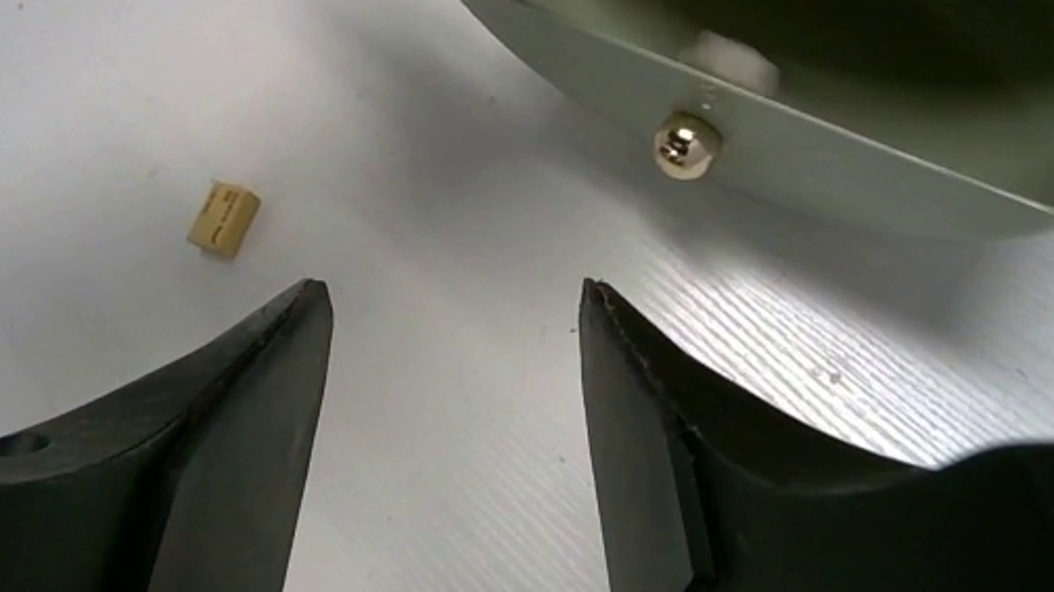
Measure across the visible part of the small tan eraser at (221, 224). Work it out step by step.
Actual size ≈ 3.3 cm
Edges: (209, 249), (240, 187)
Apparent size = √((240 - 209)² + (249 - 187)²) = 69 px
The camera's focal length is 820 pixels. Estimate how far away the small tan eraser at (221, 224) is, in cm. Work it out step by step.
Distance = focal length · actual size / apparent size = 820 · 3.3 / 69 = 39.2 cm
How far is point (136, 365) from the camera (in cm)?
38.7
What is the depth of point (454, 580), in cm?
30.0
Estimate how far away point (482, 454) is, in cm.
31.6
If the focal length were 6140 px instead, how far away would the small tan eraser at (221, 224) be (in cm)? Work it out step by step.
Distance = focal length · actual size / apparent size = 6140 · 3.3 / 69 = 293.7 cm
